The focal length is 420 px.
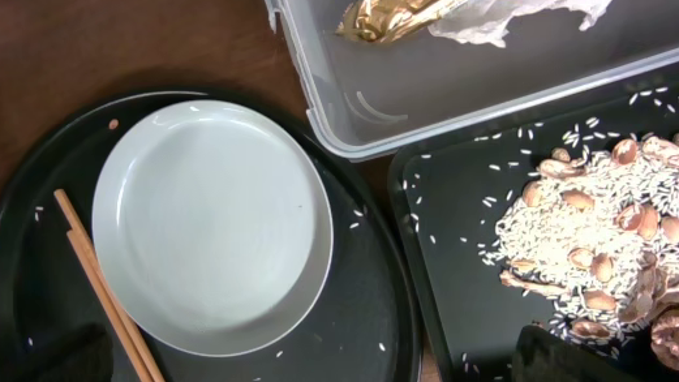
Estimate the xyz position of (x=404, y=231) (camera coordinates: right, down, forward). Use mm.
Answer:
(44, 28, 296)

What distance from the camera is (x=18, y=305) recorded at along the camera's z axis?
34.8 cm

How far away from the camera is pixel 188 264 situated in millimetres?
322

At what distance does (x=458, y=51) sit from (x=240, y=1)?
0.16m

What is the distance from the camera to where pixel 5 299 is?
13.51 inches

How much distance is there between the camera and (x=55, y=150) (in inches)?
12.67

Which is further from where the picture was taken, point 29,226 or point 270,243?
point 29,226

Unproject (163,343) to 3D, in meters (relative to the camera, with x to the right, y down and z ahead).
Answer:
(-0.142, 0.123, 0.331)

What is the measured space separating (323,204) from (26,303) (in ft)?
0.92

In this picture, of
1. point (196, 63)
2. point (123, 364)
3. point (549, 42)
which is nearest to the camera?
point (549, 42)

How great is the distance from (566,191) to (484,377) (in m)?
0.14

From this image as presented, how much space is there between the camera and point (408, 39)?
0.29 metres

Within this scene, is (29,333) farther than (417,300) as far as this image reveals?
Yes

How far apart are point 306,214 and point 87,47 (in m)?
0.22

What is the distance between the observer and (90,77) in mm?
327

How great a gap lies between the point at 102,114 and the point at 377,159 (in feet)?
0.70

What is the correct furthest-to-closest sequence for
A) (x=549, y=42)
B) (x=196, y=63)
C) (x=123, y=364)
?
(x=123, y=364) > (x=196, y=63) > (x=549, y=42)

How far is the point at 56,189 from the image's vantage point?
0.33 meters

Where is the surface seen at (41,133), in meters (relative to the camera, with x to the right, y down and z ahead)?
(-0.251, -0.048, 0.336)

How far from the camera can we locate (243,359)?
1.058ft

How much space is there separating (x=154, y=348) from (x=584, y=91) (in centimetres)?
36.5

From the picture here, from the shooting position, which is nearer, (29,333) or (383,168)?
(383,168)

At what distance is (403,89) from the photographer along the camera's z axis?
29.2 centimetres
